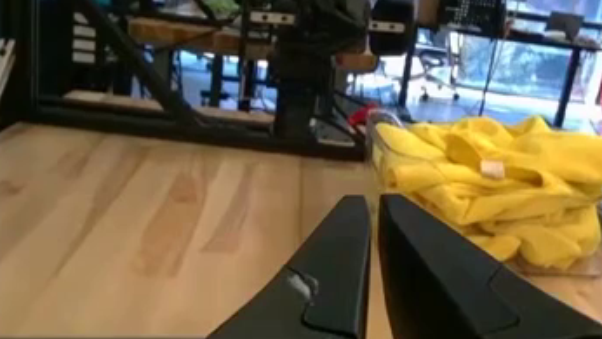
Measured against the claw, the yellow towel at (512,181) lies right.
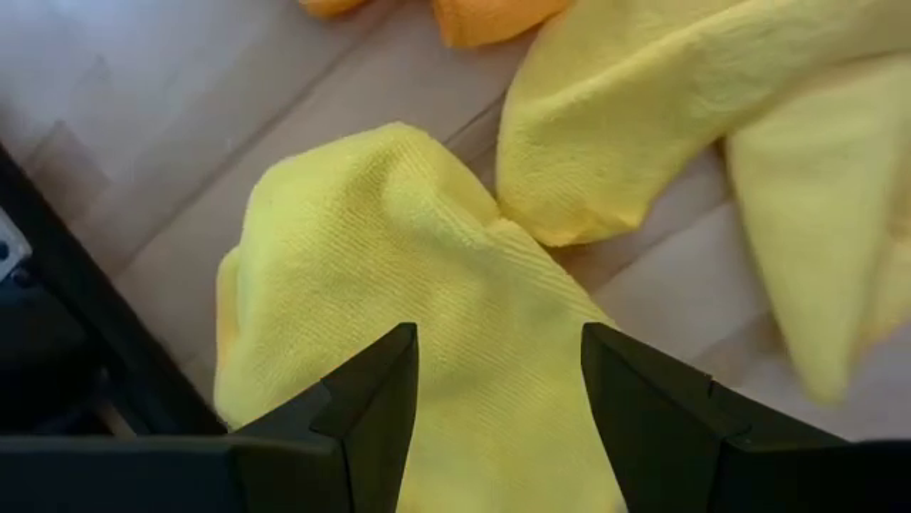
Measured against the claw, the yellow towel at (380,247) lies left.
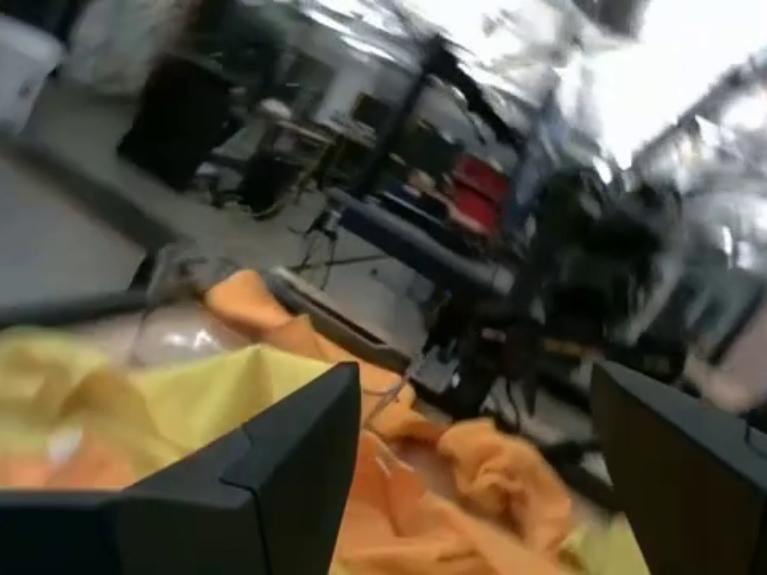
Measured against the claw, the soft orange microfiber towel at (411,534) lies left.
